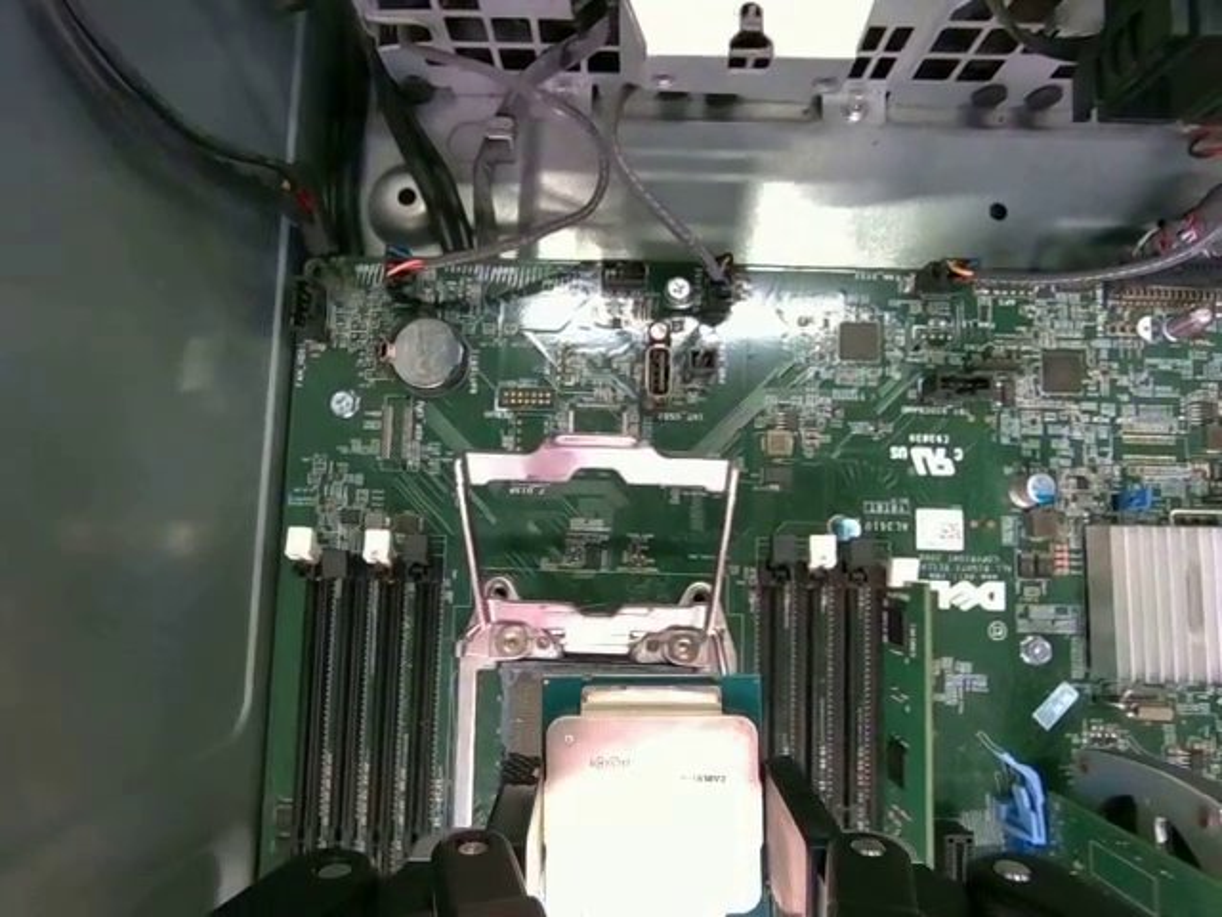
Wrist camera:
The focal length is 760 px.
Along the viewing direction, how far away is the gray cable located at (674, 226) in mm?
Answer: Approx. 222 mm
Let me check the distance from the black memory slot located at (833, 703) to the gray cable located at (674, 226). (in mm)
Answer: Approx. 142 mm
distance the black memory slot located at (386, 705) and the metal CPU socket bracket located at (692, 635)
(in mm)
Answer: Approx. 85 mm
